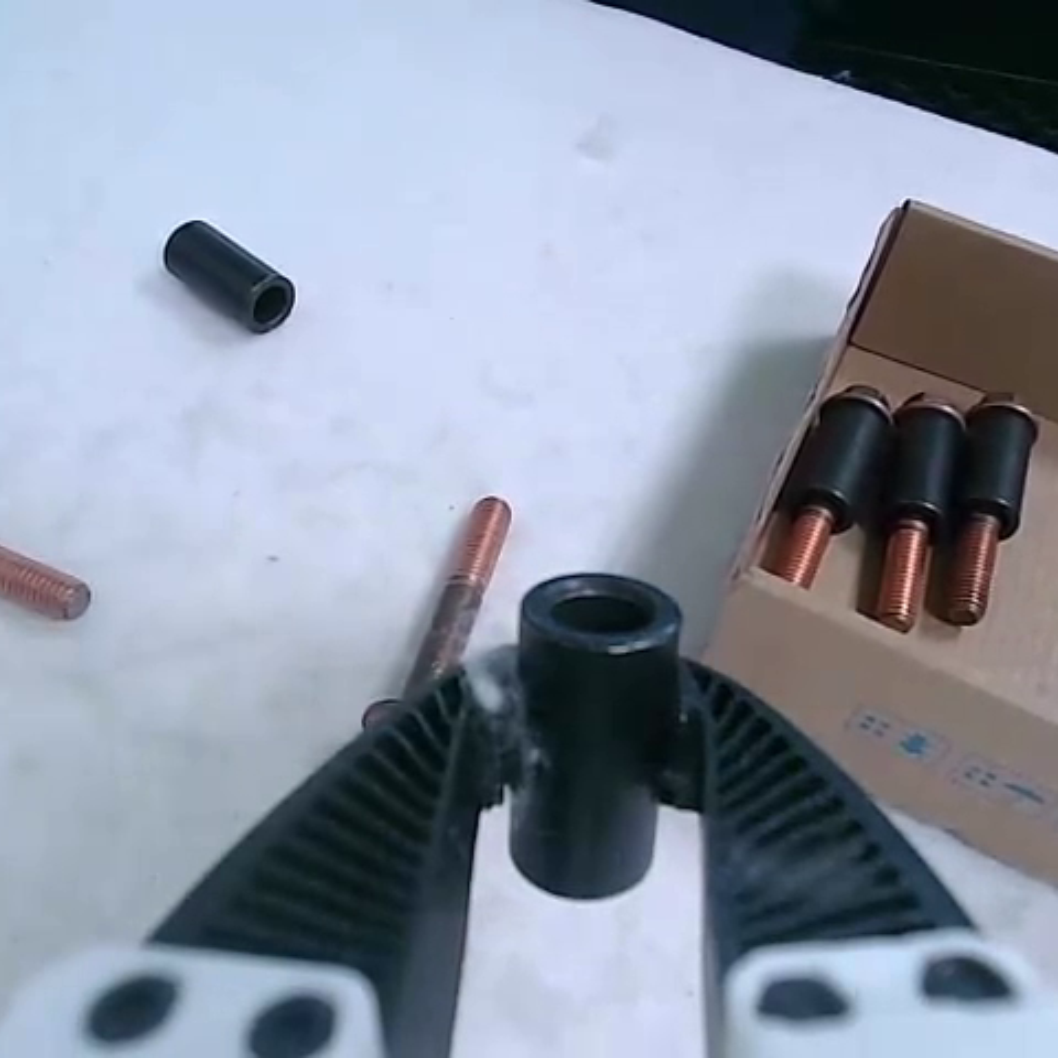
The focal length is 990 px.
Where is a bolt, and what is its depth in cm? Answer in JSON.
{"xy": [1001, 430], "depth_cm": 25.1}
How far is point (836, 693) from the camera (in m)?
0.188
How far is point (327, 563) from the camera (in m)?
0.228
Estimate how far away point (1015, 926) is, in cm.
19.7
